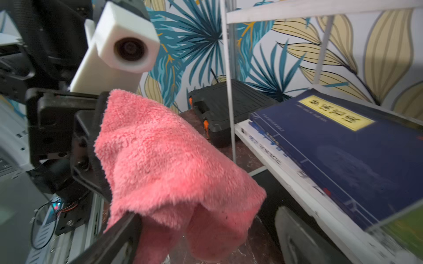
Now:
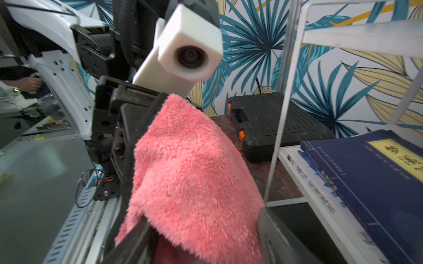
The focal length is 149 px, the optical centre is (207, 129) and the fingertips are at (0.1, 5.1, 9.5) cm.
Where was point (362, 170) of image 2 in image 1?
[295, 123]
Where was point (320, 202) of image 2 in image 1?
[270, 158]
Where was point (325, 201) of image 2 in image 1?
[273, 156]
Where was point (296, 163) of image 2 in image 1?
[248, 133]
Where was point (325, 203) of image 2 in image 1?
[273, 158]
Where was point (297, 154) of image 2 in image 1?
[248, 125]
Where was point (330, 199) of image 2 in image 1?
[276, 153]
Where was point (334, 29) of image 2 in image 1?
[246, 8]
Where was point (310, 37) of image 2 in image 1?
[231, 17]
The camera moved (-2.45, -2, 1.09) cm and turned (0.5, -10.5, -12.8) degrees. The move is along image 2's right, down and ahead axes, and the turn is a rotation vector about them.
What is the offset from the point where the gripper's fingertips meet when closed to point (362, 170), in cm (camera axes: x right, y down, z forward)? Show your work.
Match in image 1: (295, 123)
Lens distortion: small
Without the rotation = (295, 123) rotated by (-0.5, 10.5, 12.8) degrees = (335, 149)
Parallax in x = 335 - 362 = -27 px
Pixels from centre = 335 - 207 = 128 px
Depth = (focal length · move right - pixels from centre · move ahead) / parallax = (149 · (-2.45) - 128 · 1.09) / (-27) = (-365.05 - 139.52) / (-27) = -504.57 / (-27) = 18.7 cm
Right of the camera ≈ 19.6 cm
Down from the camera ≈ 4.9 cm
From the fingertips = (right, down, depth) - fingertips = (19.6, 4.9, 18.7) - (0.1, 5.1, 9.5) = (19.5, -0.2, 9.2) cm
Would the fingertips close on that exact spot? no
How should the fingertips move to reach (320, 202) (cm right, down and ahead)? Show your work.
Match in image 1: (270, 158)
Lens distortion: small
Without the rotation = (270, 158) rotated by (-0.5, 10.5, 12.8) degrees = (296, 180)
Parallax in x = 296 - 320 = -24 px
Pixels from centre = 296 - 207 = 89 px
Depth = (focal length · move right - pixels from centre · move ahead) / parallax = (149 · (-2.45) - 89 · 1.09) / (-24) = (-365.05 - 97.01) / (-24) = -462.06 / (-24) = 19.3 cm
Right of the camera ≈ 14.7 cm
Down from the camera ≈ 8.8 cm
From the fingertips = (right, down, depth) - fingertips = (14.7, 8.8, 19.3) - (0.1, 5.1, 9.5) = (14.6, 3.7, 9.8) cm
Would the fingertips close on that exact spot? no
